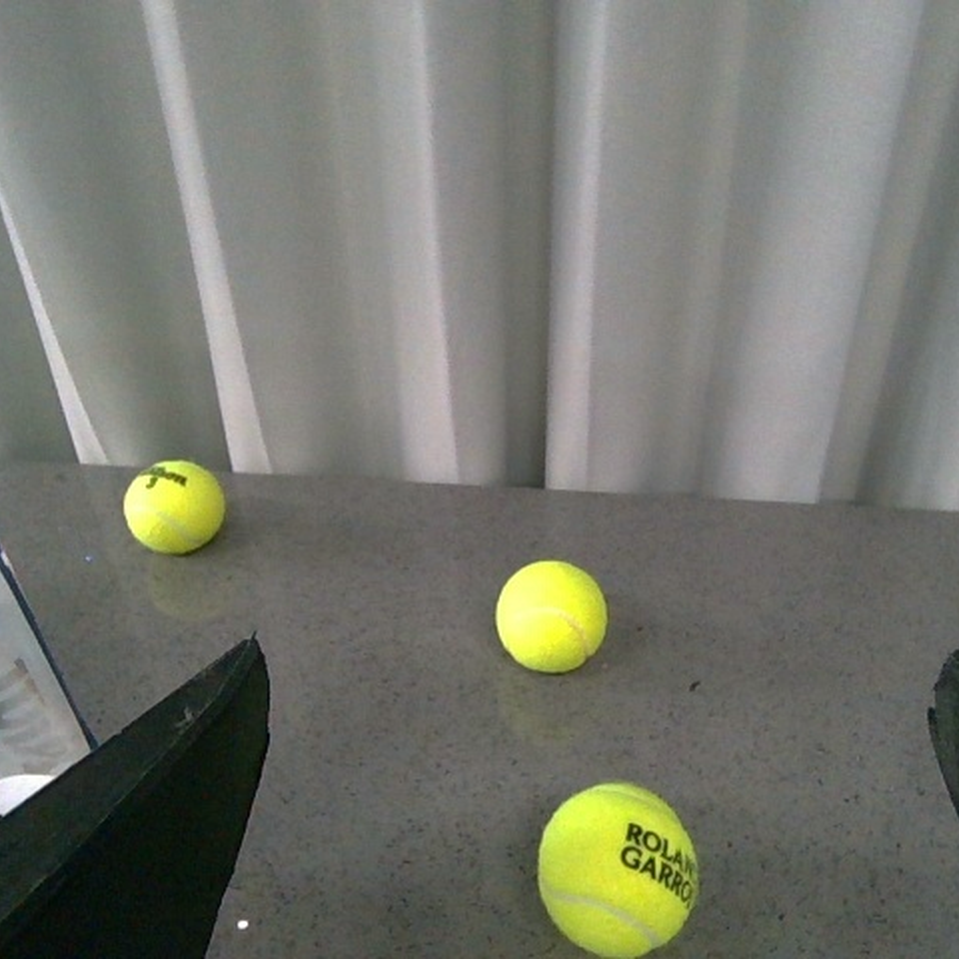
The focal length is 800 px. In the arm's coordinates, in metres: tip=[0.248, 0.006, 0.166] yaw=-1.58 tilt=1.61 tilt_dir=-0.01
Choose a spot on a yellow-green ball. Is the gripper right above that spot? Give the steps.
Yellow-green ball: at (616, 850)
Spot straight below the gripper: below the image
Offset right in the image ≈ 0.024 m
Offset up in the image ≈ 0.136 m
Image right, in the arm's axes = (cos(yaw), sin(yaw)) = (cos(-1.58), sin(-1.58)) = (-0.009, -1.000)
Image up, in the arm's axes = (-sin(yaw), cos(yaw)) = (1.000, -0.009)
Move = offset right · image right + offset up · image up = 0.024 · (-0.009, -1.000) + 0.136 · (1.000, -0.009) = (0.136, -0.025) m
New position = tip + move = (0.248, 0.006) + (0.136, -0.025) = (0.384, -0.019) m
Length of the move = √(0.136² + (-0.025)²) = 0.138 m
Lined up (within 0.02 m)? 0.138 ≥ 0.02, so no
